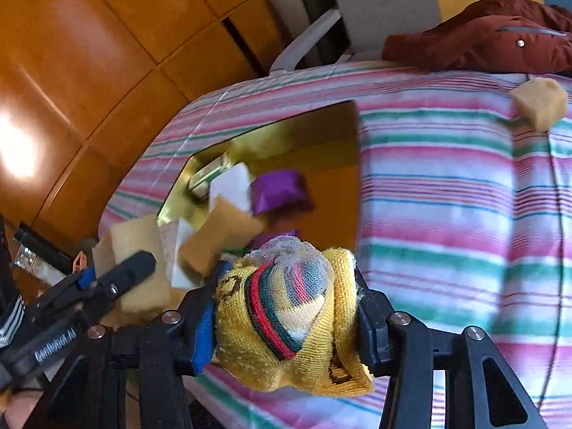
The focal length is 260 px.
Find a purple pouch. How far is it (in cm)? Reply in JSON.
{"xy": [275, 190], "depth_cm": 28.5}
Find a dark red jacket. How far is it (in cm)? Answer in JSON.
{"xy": [479, 47], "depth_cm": 23.2}
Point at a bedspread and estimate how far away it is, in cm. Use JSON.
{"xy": [491, 223], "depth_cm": 17.2}
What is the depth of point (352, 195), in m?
0.27
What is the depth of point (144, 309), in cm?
15.6
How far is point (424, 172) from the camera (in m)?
0.23
